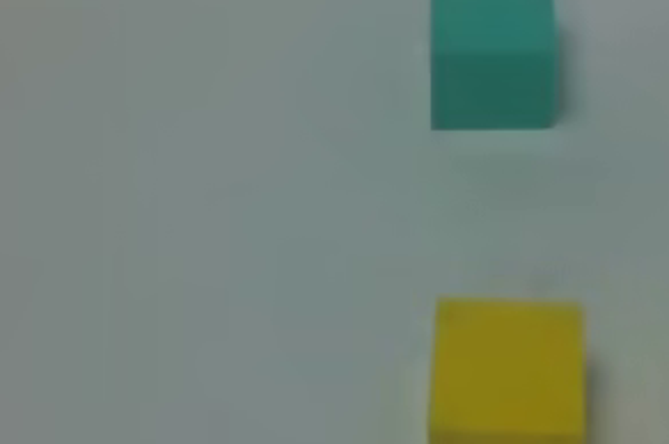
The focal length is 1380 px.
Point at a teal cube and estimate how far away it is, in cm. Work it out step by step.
Location: (491, 44)
Opposite edges: (431, 45), (560, 45)
Apparent size = 560 - 431 = 129 px
True size ≈ 3.8 cm
Distance from the camera = focal length · true size / apparent size = 1380 · 3.8 / 129 = 40.7 cm
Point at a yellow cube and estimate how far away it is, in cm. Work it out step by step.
Location: (507, 394)
Opposite edges: (429, 393), (587, 402)
Apparent size = √((587 - 429)² + (402 - 393)²) = 158 px
True size ≈ 3.9 cm
Distance from the camera = focal length · true size / apparent size = 1380 · 3.9 / 158 = 34.1 cm
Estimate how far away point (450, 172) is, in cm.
42.5
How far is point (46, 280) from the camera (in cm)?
40.5
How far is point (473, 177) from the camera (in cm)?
42.3
